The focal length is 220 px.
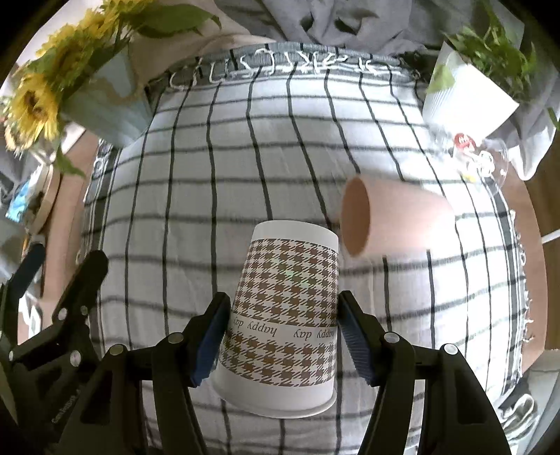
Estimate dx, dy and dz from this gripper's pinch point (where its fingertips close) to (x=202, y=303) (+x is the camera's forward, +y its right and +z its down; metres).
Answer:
(0.069, -0.081, 0.027)

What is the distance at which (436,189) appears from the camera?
223mm

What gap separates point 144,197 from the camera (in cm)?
23.5

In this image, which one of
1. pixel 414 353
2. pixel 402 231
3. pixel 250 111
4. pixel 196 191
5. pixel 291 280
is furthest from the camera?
pixel 250 111

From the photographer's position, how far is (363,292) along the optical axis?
196mm

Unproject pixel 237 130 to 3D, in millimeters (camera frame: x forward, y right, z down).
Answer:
(257, -61, -147)

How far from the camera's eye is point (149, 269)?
208mm

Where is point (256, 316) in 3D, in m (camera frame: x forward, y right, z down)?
(0.086, -0.011, 0.032)

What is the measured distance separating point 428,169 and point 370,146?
0.089m

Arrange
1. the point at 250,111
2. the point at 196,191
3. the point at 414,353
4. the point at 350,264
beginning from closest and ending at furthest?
1. the point at 414,353
2. the point at 350,264
3. the point at 196,191
4. the point at 250,111

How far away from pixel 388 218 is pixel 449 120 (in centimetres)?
22.9

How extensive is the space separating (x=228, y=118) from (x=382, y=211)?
24.6 cm

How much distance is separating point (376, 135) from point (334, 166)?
88 mm

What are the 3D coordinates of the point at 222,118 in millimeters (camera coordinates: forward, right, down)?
(265, -86, -174)

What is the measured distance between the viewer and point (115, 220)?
229mm

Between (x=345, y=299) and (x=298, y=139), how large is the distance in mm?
214

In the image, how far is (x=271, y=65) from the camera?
280mm

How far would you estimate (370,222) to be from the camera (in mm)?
145

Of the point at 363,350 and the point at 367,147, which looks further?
the point at 367,147

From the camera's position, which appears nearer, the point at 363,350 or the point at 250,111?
the point at 363,350

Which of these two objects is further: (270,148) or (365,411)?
(270,148)

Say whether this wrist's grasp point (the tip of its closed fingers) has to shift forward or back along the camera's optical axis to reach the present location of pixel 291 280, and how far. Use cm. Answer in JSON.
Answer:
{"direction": "back", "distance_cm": 3.8}

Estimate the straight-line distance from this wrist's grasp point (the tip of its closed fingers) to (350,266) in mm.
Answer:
100

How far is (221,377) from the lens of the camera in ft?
0.265

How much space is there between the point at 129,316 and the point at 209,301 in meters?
0.113

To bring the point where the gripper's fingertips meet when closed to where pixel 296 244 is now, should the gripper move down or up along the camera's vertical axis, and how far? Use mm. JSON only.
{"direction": "up", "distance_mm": 35}

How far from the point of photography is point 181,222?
0.729ft
